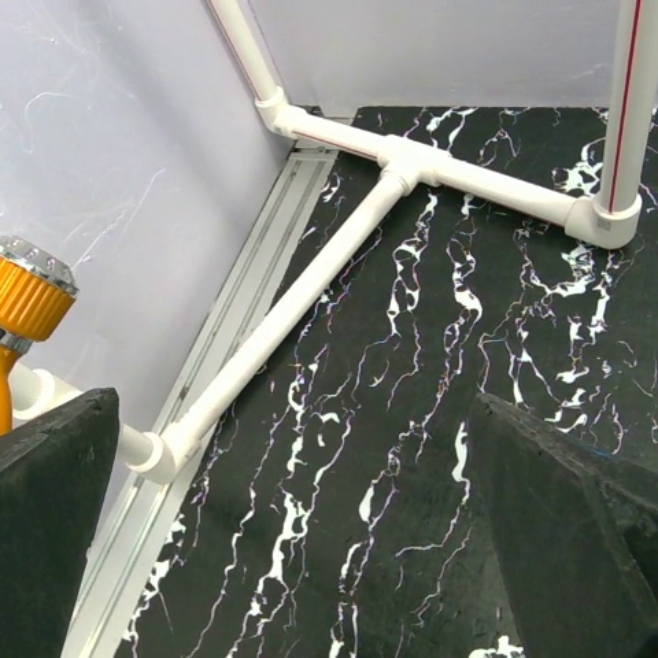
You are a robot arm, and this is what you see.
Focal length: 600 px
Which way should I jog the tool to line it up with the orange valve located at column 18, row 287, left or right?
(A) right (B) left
B
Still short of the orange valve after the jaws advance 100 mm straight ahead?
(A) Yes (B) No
B
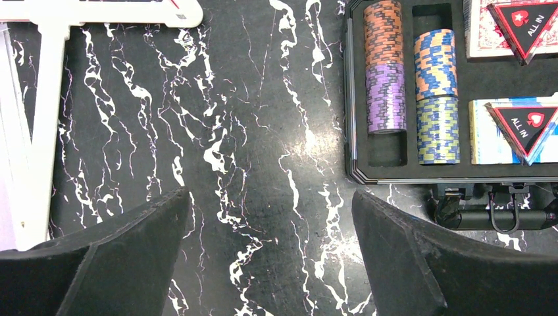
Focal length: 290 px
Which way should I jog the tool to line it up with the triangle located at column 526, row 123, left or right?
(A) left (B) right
B
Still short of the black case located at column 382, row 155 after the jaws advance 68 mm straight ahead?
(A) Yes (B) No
A
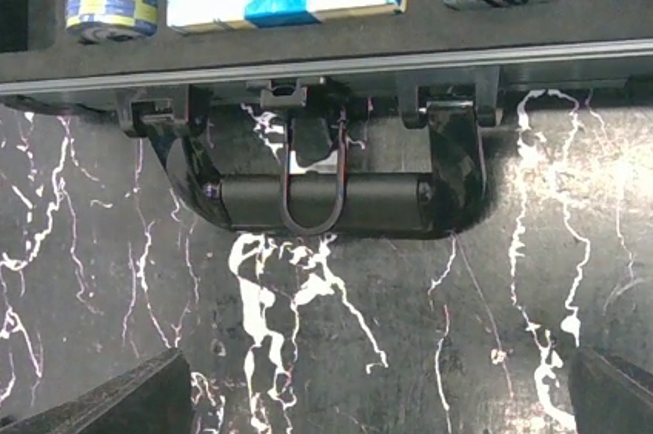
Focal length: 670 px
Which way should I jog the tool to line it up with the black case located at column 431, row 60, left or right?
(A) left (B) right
B
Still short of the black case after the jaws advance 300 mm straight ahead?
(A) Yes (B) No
B
